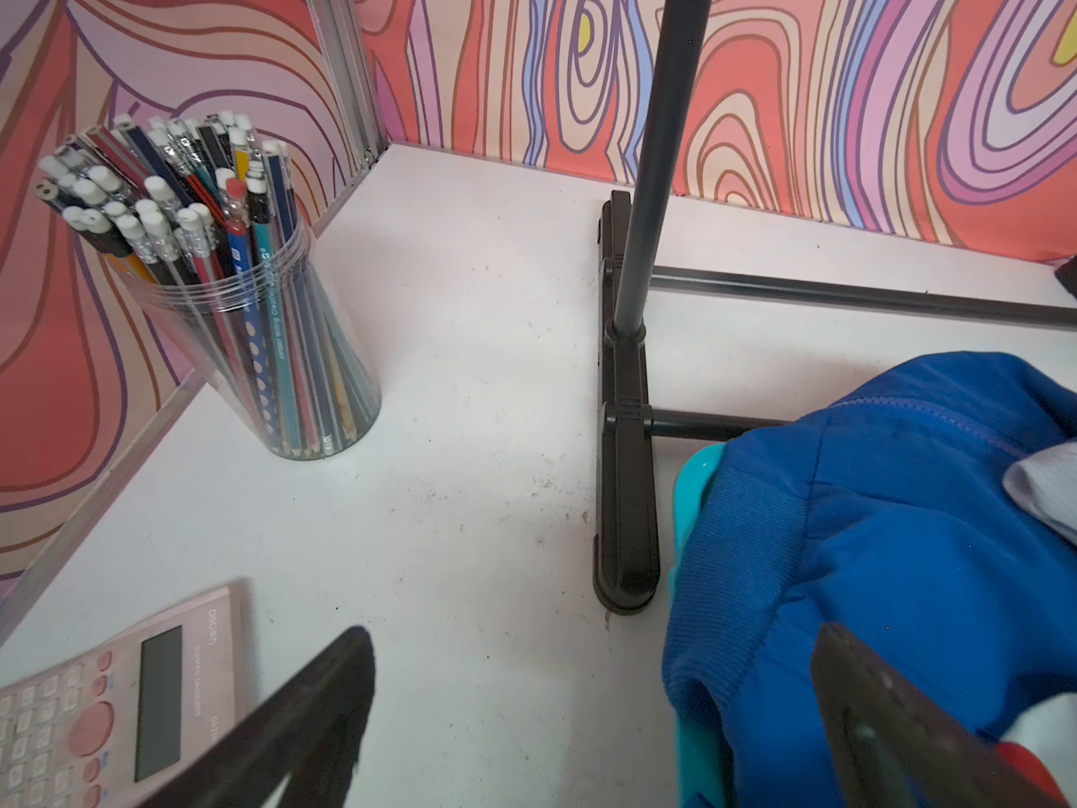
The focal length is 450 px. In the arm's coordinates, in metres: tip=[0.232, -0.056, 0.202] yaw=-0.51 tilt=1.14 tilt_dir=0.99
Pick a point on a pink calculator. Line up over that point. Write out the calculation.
Pink calculator: at (83, 720)
Spot straight below the gripper: (540, 731)
Gap right in the picture ≈ -0.223 m
Gap up in the picture ≈ 0.004 m
Picture right, in the arm's axes = (cos(yaw), sin(yaw)) = (cos(-0.51), sin(-0.51)) = (0.873, -0.488)
Picture up, in the arm's axes = (-sin(yaw), cos(yaw)) = (0.488, 0.873)
Move = gap right × picture right + gap up × picture up = -0.223 × (0.873, -0.488) + 0.004 × (0.488, 0.873) = (-0.193, 0.112) m
New position = tip + move = (0.232, -0.056) + (-0.193, 0.112) = (0.039, 0.056) m
Distance to move = √((-0.193)² + 0.112²) = 0.223 m
Lined up before moving (within 0.02 m)? 0.223 ≥ 0.02, so no
